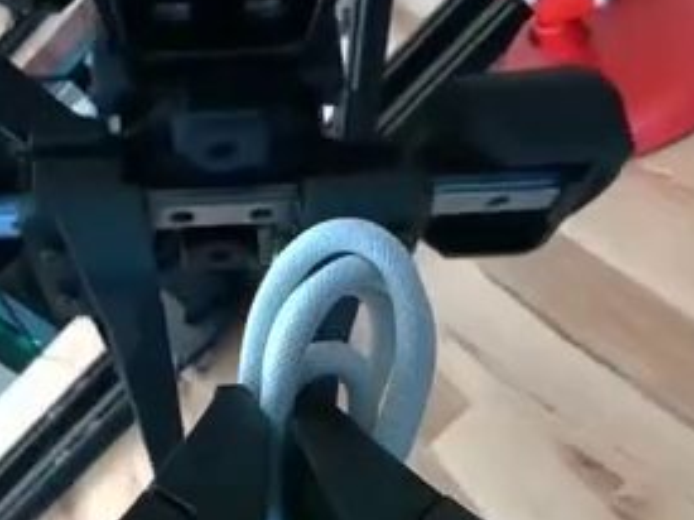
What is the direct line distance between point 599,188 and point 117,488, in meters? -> As the crow flies, point 599,188 to point 117,488 is 0.463 meters.
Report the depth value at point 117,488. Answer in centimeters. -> In this image, the depth of point 117,488 is roughly 57.3 centimeters.
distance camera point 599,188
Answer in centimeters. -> Looking through the camera, point 599,188 is about 21.4 centimeters away.
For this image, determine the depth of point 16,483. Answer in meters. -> The distance between the lens and point 16,483 is 0.626 meters.
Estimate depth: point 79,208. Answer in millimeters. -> The camera is separated from point 79,208 by 174 millimeters.
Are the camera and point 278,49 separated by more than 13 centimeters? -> Yes.
